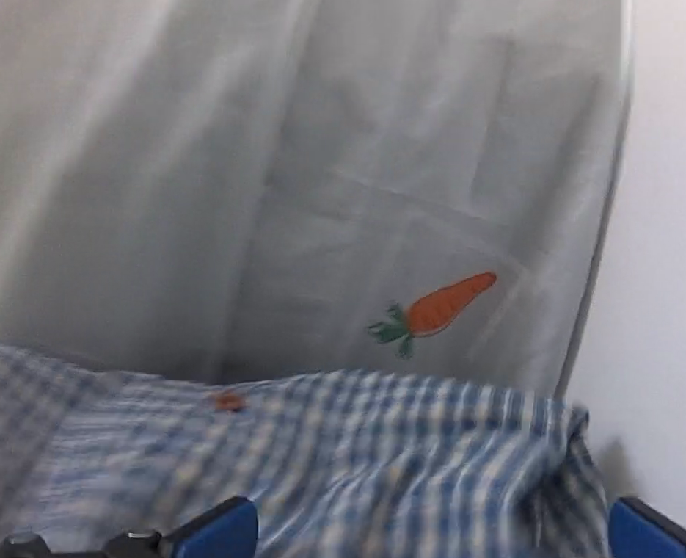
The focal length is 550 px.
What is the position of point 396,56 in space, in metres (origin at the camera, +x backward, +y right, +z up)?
(-0.270, 0.024, 0.118)

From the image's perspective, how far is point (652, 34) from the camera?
269 millimetres

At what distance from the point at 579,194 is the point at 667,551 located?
25.5 cm

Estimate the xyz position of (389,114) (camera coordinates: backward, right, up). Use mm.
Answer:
(-275, 22, 86)

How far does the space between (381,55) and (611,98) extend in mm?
143

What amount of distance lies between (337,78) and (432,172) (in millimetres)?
72

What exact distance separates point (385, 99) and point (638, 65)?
0.157 m

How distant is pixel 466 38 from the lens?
0.280 m

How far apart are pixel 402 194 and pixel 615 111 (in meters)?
0.143

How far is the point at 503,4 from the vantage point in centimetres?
28.4

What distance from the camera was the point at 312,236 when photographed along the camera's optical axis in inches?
11.15

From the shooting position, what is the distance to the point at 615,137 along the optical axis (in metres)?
0.292

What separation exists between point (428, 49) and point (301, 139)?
0.085 meters

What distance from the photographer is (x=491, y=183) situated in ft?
0.962

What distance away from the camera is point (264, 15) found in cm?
24.4

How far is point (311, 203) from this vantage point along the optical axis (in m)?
0.278

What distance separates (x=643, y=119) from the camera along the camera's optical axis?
0.895 ft

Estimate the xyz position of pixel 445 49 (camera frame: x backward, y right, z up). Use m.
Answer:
(-0.277, 0.051, 0.127)
